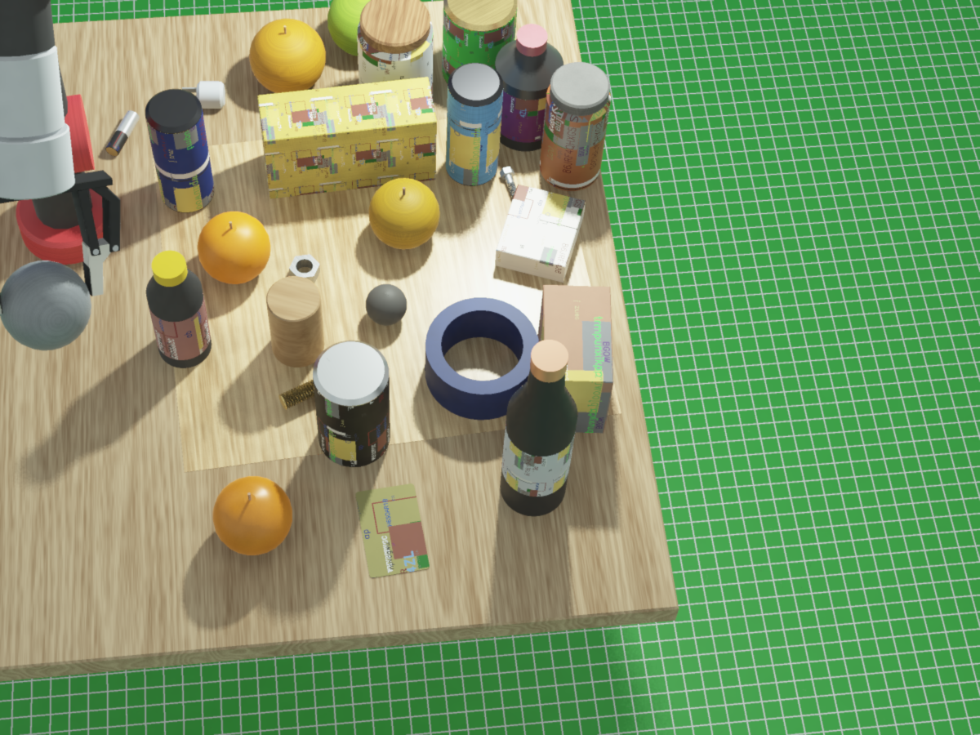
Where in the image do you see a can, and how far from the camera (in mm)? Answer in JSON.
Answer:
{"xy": [352, 403], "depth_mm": 1548}

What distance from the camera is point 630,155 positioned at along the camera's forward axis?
107.93 inches

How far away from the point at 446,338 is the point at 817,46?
4.550 feet

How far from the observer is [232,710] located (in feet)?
7.444

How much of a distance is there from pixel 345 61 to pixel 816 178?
41.61 inches

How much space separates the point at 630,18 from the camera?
2.882 m

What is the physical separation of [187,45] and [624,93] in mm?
1050

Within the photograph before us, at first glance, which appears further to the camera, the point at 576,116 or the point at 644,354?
the point at 644,354

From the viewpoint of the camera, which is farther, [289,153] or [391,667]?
[391,667]

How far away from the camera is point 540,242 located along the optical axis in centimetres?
175.3

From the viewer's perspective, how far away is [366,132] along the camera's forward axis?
5.696ft

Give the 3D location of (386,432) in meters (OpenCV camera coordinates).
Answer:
(-0.093, 0.058, 1.630)

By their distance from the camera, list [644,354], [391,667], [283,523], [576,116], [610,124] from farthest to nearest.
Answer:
1. [610,124]
2. [644,354]
3. [391,667]
4. [576,116]
5. [283,523]

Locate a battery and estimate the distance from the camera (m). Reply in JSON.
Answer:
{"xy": [122, 133], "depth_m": 1.819}

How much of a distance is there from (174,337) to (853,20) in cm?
160.9

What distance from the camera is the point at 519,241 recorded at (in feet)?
5.749

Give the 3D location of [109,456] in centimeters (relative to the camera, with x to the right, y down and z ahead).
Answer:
(-34.6, 8.1, 164.7)

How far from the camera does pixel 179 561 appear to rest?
1.597 metres

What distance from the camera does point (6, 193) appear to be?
1275 mm
